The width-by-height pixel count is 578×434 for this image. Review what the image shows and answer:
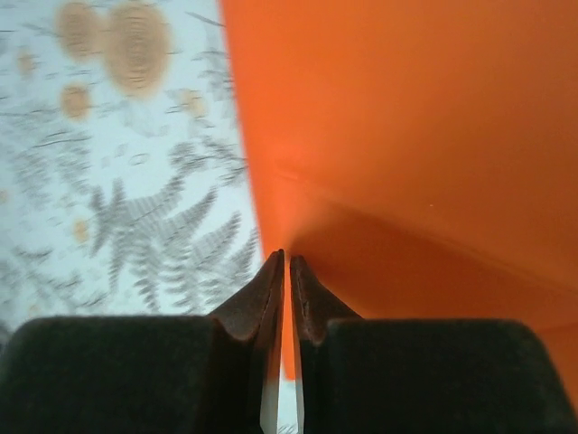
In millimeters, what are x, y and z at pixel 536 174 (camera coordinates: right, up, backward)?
(87, 15, -126)

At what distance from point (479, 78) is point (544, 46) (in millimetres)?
20

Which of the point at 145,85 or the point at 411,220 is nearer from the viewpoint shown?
the point at 411,220

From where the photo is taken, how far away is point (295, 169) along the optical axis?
160 millimetres

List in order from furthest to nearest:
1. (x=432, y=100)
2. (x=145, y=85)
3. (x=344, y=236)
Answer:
(x=145, y=85) → (x=344, y=236) → (x=432, y=100)

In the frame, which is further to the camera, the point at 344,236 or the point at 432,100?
the point at 344,236

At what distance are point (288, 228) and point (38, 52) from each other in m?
0.185

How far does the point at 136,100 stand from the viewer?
189 millimetres

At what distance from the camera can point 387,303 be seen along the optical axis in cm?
15.7

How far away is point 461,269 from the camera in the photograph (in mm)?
143

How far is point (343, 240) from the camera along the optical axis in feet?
0.518

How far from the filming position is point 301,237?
16.5cm

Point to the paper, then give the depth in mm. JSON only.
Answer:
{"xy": [406, 136], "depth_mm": 138}

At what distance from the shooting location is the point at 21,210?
24.9 centimetres

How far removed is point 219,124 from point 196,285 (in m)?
0.092

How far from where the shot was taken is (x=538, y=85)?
119mm

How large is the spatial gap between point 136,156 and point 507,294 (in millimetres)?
193

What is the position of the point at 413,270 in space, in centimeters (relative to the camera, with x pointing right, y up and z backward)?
(5.2, -2.3, -15.0)
